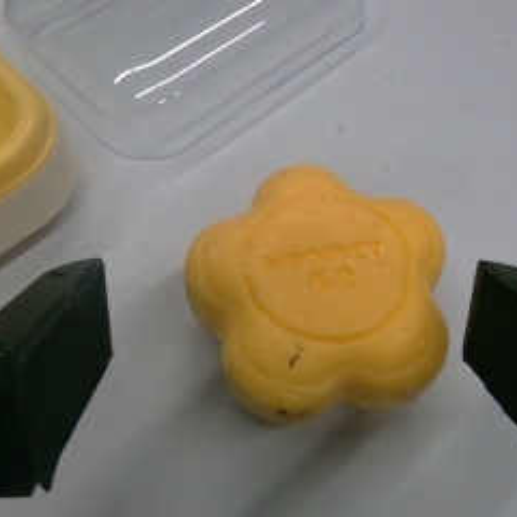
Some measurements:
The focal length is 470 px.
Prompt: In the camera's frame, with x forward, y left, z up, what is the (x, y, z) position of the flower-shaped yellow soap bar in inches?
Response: [4.0, -0.6, -0.4]

